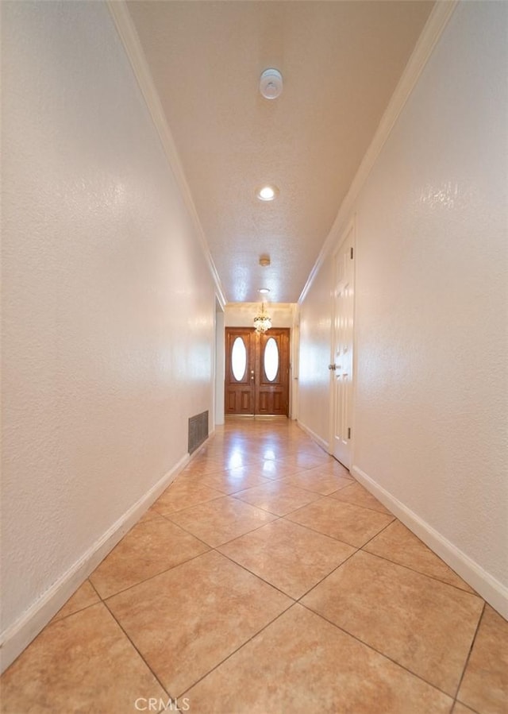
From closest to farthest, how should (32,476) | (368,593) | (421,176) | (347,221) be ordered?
(32,476), (368,593), (421,176), (347,221)

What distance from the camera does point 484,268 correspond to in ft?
3.47

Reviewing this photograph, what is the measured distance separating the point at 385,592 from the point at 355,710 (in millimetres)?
459

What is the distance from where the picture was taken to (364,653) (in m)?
0.81

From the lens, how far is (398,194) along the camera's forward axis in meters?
1.73

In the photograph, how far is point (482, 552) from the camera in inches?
40.9

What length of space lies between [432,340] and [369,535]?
1002 millimetres

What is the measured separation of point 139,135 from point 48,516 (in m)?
1.82

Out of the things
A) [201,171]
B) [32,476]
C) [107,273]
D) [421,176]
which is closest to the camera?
[32,476]

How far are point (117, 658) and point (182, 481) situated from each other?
4.88 ft

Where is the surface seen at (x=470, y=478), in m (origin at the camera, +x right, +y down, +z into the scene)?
(0.82, 0.46, 1.11)

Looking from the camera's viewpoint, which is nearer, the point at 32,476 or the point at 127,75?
the point at 32,476

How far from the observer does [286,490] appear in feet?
6.89

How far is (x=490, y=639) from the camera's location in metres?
0.86

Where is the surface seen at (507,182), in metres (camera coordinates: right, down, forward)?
(0.84, -0.58, 0.97)

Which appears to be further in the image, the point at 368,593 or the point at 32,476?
the point at 368,593

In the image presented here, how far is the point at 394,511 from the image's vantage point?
65.9 inches

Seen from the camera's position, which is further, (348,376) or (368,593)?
(348,376)

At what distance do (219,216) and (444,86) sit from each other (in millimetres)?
2037

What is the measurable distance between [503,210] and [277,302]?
18.0 ft

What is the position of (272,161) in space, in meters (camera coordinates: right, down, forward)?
(0.14, -1.45, 2.18)

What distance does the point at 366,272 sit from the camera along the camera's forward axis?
224 cm

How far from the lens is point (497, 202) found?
101cm
